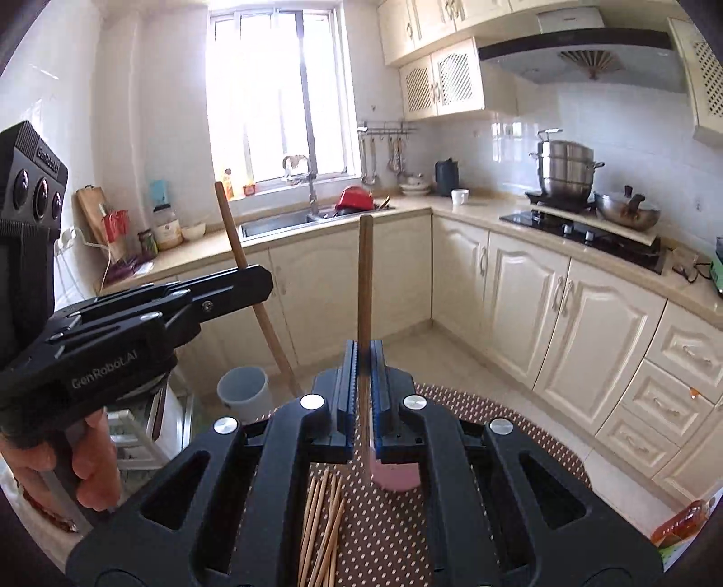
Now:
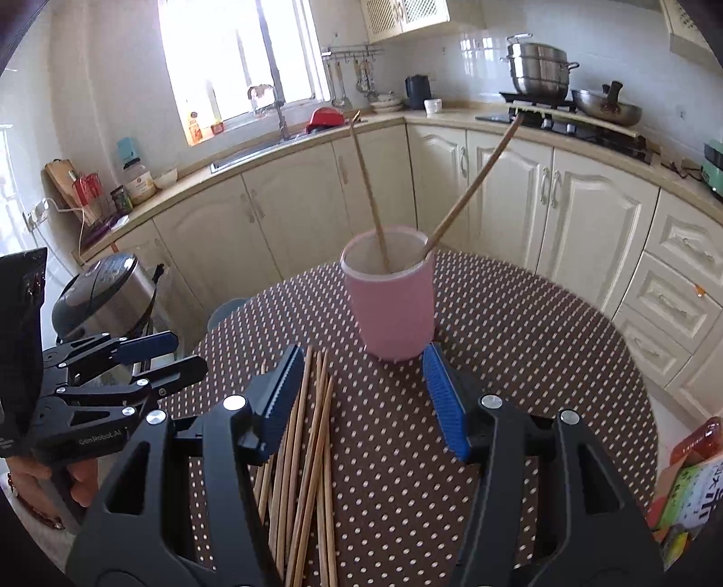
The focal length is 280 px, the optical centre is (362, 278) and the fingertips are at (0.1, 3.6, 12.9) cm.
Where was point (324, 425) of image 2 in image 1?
[335, 534]
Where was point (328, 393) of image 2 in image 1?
[339, 510]
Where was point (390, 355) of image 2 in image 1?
[391, 485]
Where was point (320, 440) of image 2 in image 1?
[331, 545]
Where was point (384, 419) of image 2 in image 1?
[384, 540]
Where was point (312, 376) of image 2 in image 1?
[327, 493]
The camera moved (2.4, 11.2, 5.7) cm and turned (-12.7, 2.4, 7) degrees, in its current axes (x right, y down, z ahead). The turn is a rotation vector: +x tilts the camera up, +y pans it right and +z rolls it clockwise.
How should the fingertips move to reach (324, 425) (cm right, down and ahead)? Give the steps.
Match in image 1: (335, 534)
Lens distortion: too large to triangulate
Depth ~ 21.9 cm
Right of the camera ~ -3.3 cm
Down from the camera ~ 12.8 cm
From the fingertips = (right, down, depth) - fingertips = (-3.3, 12.8, 21.9) - (0.1, 3.6, 12.9) = (-3.4, 9.2, 9.0) cm
Between the fingers? no
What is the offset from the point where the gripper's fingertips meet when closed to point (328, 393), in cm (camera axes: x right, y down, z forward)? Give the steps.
Match in image 1: (339, 510)
Lens distortion: too large to triangulate
Depth ~ 24.3 cm
Right of the camera ~ -3.2 cm
Down from the camera ~ 10.6 cm
From the fingertips = (right, down, depth) - fingertips = (-3.2, 10.6, 24.3) - (0.1, 3.6, 12.9) = (-3.3, 7.0, 11.4) cm
Between the fingers? no
